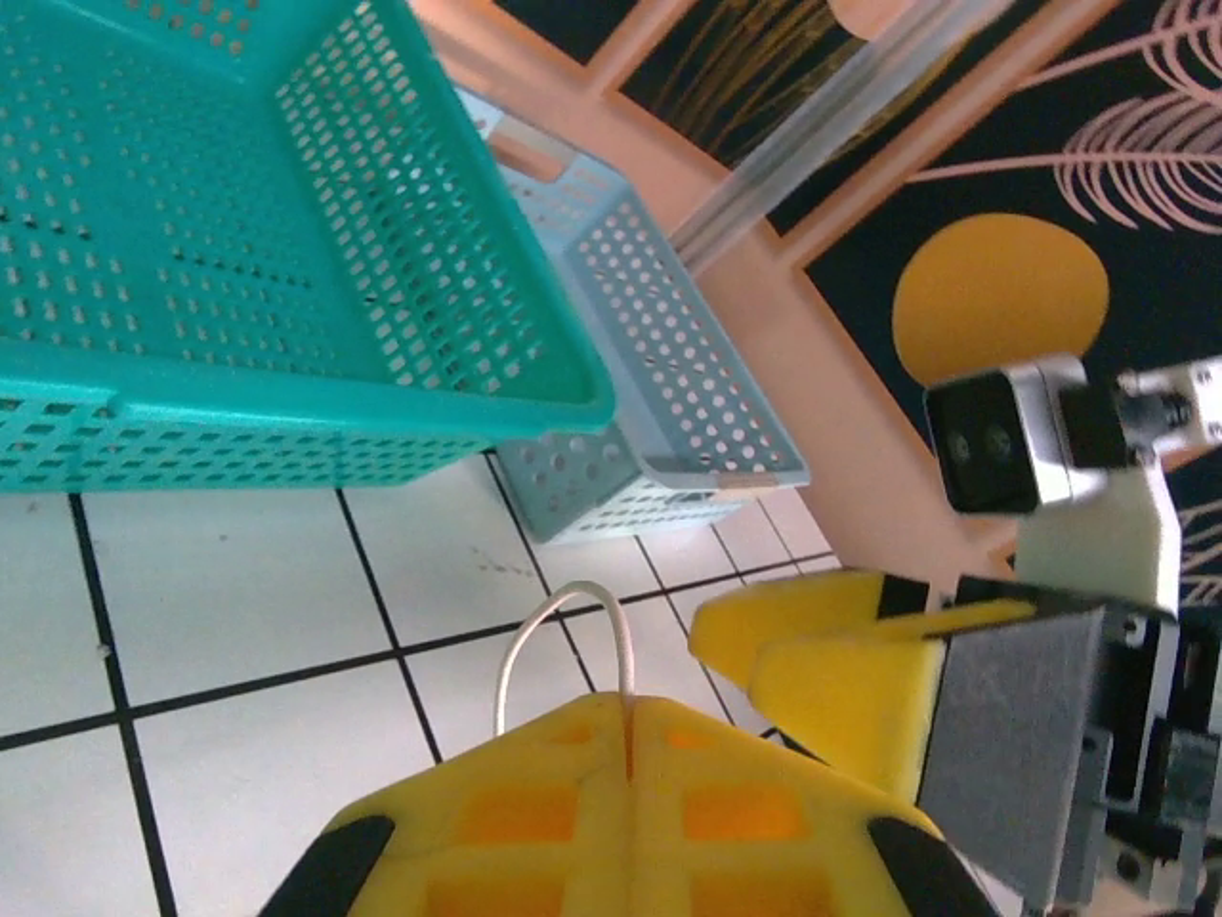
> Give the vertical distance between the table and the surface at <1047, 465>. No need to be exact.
228 millimetres
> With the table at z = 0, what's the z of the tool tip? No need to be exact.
183 millimetres
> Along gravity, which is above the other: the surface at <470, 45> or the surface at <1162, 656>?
The surface at <1162, 656>
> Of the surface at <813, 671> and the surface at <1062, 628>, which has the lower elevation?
The surface at <813, 671>
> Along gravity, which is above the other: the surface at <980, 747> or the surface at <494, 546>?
The surface at <980, 747>
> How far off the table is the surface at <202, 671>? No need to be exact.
0 millimetres
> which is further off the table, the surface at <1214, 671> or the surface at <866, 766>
The surface at <1214, 671>
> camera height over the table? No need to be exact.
248 millimetres
